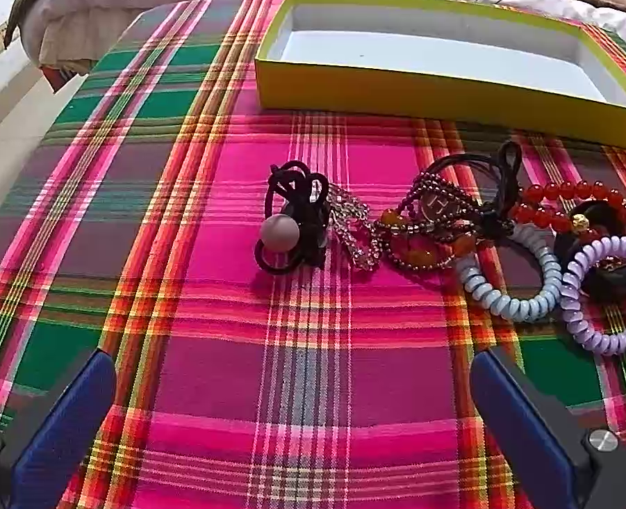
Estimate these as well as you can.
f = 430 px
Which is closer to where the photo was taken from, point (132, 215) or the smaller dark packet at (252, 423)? no smaller dark packet visible
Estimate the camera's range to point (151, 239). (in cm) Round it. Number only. 19
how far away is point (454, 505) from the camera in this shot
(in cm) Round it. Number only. 12
